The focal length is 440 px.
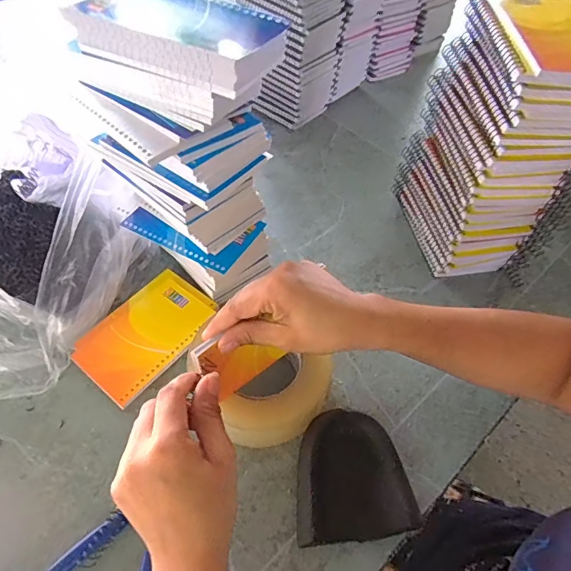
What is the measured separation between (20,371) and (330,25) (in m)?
0.58

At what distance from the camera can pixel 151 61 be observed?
30.7cm

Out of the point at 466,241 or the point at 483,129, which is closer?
the point at 483,129

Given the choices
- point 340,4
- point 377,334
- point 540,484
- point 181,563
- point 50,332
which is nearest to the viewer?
point 181,563

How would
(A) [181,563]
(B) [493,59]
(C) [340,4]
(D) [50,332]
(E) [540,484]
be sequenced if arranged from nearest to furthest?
1. (A) [181,563]
2. (B) [493,59]
3. (D) [50,332]
4. (C) [340,4]
5. (E) [540,484]

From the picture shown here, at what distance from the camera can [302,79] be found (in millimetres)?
637

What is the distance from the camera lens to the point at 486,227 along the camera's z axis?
464mm

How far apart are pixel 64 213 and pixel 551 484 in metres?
1.43

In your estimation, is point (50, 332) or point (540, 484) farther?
point (540, 484)

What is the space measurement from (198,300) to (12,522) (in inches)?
9.90

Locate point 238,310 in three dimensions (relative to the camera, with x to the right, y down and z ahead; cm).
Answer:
(-3.3, 1.7, 31.0)

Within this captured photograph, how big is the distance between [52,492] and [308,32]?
23.65 inches

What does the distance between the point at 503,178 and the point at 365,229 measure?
193 mm

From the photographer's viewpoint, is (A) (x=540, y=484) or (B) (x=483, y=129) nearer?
(B) (x=483, y=129)

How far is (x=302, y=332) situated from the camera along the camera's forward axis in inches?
11.96

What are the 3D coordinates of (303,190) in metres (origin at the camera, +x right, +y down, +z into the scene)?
(0.025, -0.133, 0.618)

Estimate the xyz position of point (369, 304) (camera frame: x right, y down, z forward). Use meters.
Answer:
(0.062, 0.014, 0.326)

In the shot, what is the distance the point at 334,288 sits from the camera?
12.47 inches

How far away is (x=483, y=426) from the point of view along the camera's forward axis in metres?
0.43

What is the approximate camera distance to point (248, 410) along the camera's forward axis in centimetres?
37.6

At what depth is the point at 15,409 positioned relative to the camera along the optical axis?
421 mm

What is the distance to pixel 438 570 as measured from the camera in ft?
1.41

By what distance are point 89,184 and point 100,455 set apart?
10.24 inches
